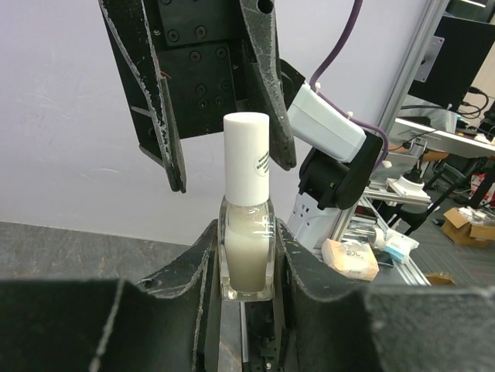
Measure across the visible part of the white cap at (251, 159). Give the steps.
Real span ≈ 1.4 cm
Endpoints: (225, 159), (268, 159)
Span in pixels = 268 - 225 = 43 px
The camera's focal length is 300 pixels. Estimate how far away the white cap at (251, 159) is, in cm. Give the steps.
Depth = focal length · real span / span in pixels = 300 · 1.4 / 43 = 9.8 cm
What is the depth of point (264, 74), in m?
0.13
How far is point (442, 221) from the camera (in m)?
3.00
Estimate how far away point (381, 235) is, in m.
1.00
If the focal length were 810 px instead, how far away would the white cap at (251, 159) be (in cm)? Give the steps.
Depth = focal length · real span / span in pixels = 810 · 1.4 / 43 = 26.4 cm
